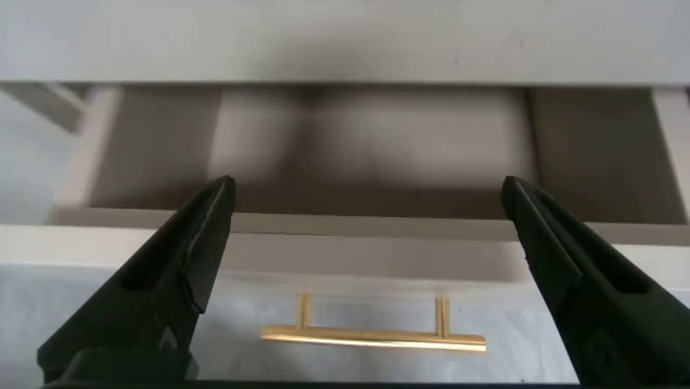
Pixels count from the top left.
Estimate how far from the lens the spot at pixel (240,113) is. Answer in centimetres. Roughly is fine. 38 cm
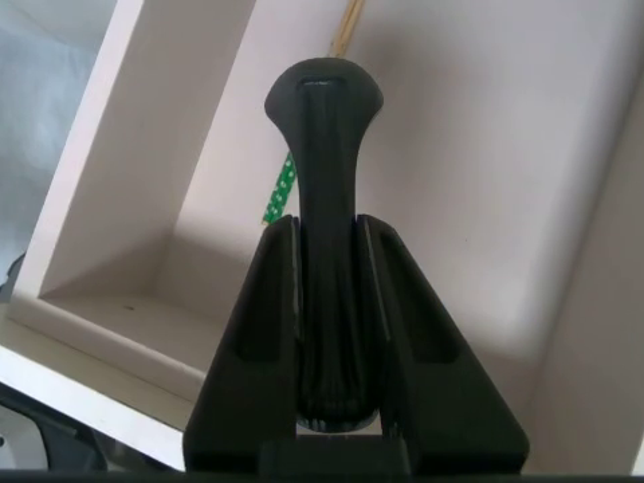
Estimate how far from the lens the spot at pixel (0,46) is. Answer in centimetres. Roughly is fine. 86 cm
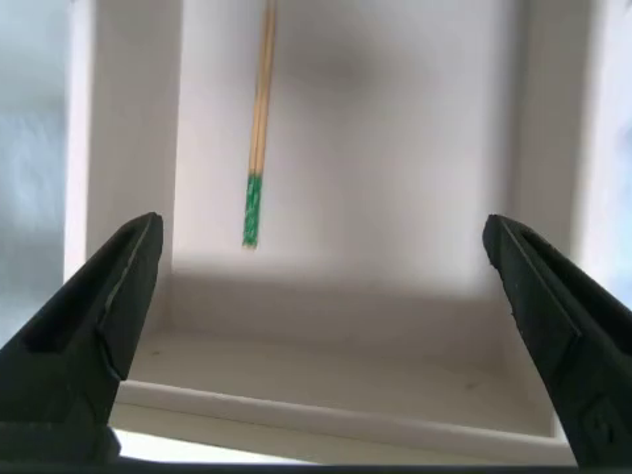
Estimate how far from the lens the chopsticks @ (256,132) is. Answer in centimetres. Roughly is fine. 43 cm
